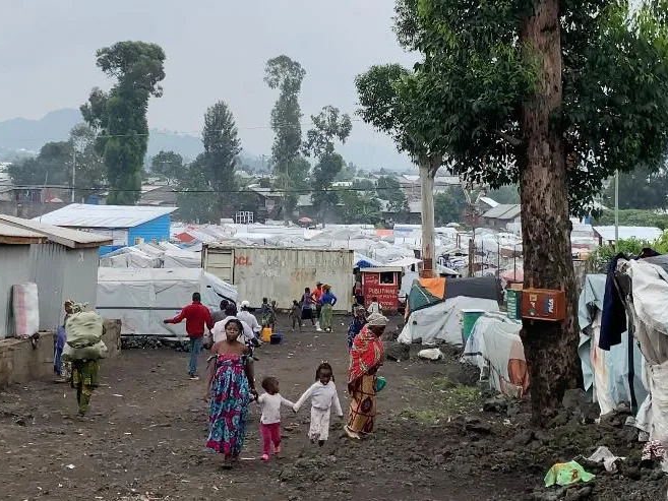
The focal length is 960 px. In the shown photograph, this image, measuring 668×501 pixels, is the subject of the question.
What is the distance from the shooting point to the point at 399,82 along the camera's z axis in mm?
12268

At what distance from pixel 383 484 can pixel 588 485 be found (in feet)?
6.54

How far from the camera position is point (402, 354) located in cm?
2206

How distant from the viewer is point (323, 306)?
28.0 metres

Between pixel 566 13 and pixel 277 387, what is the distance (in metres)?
5.89

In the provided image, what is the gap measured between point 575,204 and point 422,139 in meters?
2.58

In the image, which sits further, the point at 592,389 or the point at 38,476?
the point at 592,389

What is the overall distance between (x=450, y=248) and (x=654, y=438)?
48.9 metres

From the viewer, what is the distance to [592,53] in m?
11.5

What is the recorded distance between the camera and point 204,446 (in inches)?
423

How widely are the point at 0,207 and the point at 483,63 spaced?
59971 mm

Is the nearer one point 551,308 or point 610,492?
point 610,492

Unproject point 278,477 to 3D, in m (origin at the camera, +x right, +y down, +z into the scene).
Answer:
(-0.54, 2.19, 9.27)

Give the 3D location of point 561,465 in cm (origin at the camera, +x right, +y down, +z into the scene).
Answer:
(205, 194, 868)

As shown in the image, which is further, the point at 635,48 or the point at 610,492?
the point at 635,48

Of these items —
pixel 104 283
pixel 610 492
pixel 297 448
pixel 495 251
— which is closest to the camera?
pixel 610 492

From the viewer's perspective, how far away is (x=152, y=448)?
34.4 feet

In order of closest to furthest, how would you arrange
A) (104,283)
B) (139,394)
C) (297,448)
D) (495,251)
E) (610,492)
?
(610,492), (297,448), (139,394), (104,283), (495,251)

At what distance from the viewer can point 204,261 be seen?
111 ft

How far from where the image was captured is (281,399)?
9.98 metres

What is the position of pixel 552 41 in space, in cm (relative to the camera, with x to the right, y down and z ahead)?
(255, -245, 1127)

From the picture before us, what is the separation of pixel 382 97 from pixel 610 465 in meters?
18.4

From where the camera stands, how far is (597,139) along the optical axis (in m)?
11.6
